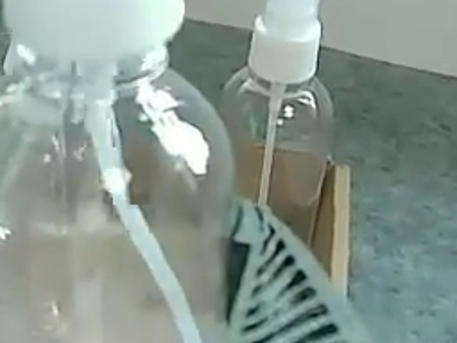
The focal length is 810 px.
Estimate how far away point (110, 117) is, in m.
0.101
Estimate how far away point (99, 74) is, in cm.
9.8
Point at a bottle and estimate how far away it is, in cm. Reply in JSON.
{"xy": [275, 106], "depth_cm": 27.7}
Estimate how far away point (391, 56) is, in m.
0.479
